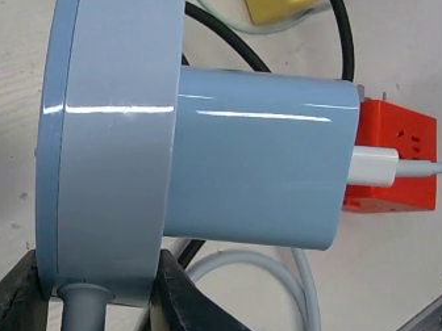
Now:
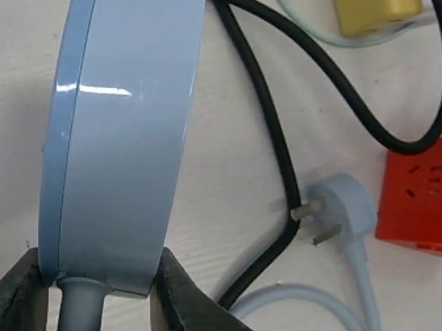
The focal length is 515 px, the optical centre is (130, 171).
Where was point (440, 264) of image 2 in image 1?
[356, 219]
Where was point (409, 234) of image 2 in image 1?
hidden
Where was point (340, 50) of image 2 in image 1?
[253, 37]
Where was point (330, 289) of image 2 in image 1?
[266, 251]
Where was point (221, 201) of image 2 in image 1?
hidden
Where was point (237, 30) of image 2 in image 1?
hidden
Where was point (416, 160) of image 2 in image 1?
hidden
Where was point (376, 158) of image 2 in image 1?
hidden
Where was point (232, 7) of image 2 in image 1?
hidden
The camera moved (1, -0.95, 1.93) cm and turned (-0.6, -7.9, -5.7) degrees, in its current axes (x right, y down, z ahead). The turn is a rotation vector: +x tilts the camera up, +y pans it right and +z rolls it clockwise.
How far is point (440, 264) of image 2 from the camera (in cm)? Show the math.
In image 1: (356, 219)
Lens distortion: small
With the camera's turn undone = (356, 219) rotated by (0.6, 7.9, 5.7) degrees = (440, 244)
Disparity in y = 244 - 264 = -20 px
Pixels from centre = 244 - 171 = 73 px
Depth = (focal length × move down - pixels from centre × move ahead) / disparity = (515 × (-0.95) - 73 × 1.93) / (-20) = (-489.25 - 140.89) / (-20) = -630.14 / (-20) = 31.5 cm
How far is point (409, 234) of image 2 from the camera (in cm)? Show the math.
In image 1: hidden, so can't triangulate
Depth ≈ 27.9 cm
